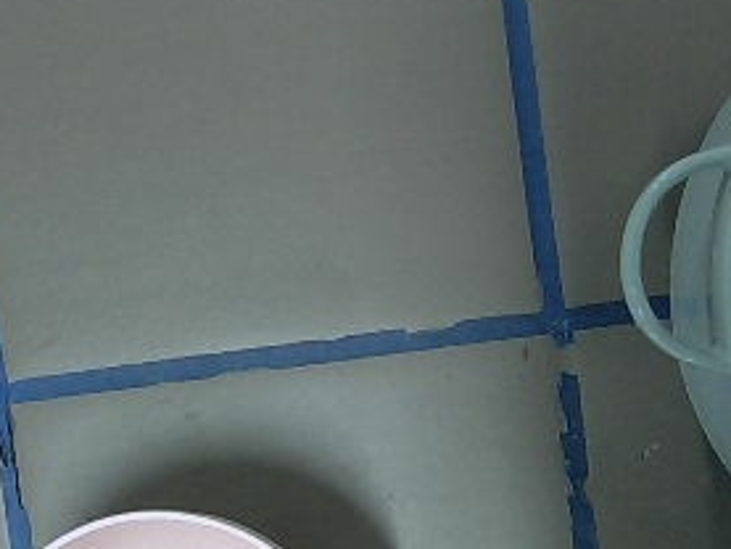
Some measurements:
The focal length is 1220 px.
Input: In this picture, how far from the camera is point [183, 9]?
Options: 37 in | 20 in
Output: 20 in
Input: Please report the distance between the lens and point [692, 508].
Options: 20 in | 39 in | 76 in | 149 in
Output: 20 in
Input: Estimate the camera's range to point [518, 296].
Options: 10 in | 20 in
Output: 20 in
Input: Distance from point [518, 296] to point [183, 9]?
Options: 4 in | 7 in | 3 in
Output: 7 in
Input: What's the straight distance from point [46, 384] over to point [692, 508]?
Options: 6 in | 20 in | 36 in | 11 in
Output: 11 in
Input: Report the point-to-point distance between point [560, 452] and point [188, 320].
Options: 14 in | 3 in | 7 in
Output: 7 in
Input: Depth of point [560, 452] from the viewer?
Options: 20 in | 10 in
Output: 20 in
